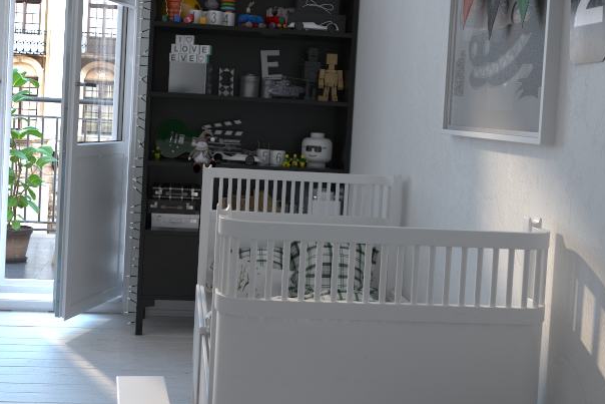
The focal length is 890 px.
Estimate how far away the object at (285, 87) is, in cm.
407.1
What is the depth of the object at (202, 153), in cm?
389.7
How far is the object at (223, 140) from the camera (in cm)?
416.9
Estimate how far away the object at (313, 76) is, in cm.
413.2
